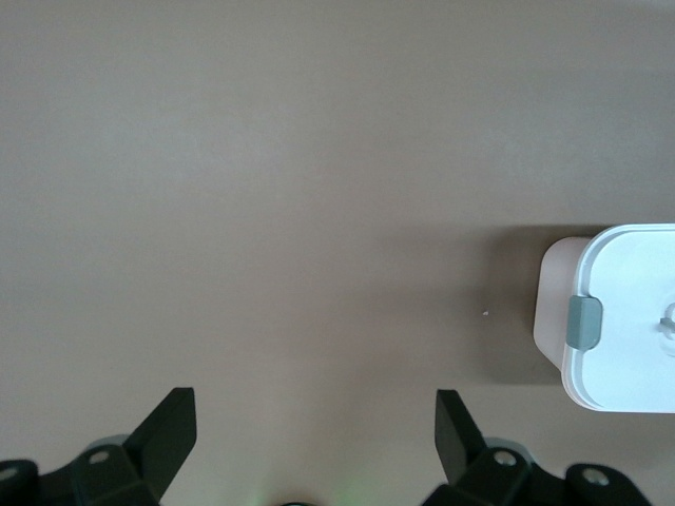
**Measure how far the surface at x=274, y=275 and the surface at x=372, y=160 are from each other. In centimeters, please. Just the number.**
22.8

**Please tell me the depth of the surface at x=465, y=337 as seen from the camera. In centimeters, please. Just the number.**
65.6

**what is distance of the surface at x=372, y=160 to the camera
In centimeters, please. Just the number.**
60.3

**Estimate how far from the lens the surface at x=232, y=462 is. In centimeters, please. Just the number.**
68.3

